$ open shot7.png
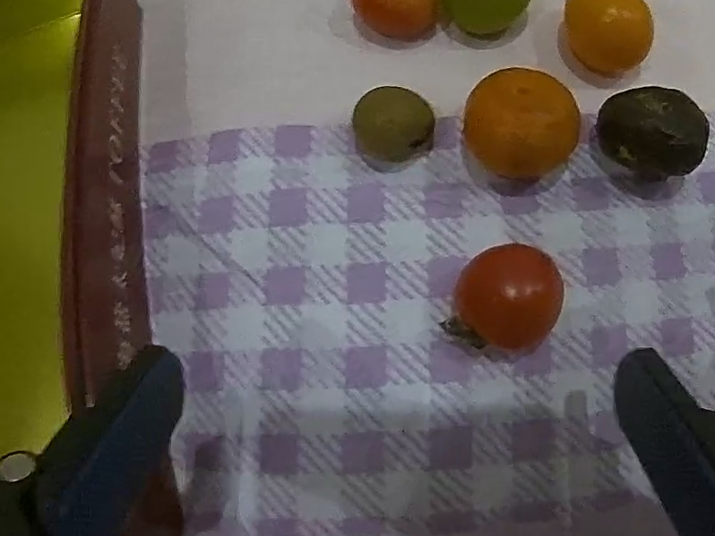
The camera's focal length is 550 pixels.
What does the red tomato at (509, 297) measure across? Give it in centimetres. ~3.0 centimetres
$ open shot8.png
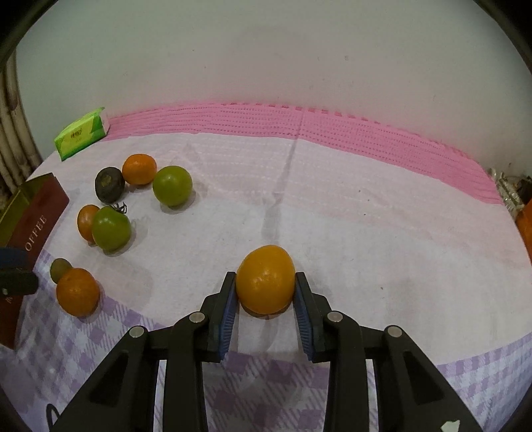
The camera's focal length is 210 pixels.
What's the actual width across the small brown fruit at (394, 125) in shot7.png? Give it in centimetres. ~2.7 centimetres
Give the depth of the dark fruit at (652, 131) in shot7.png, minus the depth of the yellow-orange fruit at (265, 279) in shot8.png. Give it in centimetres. 6.1 centimetres
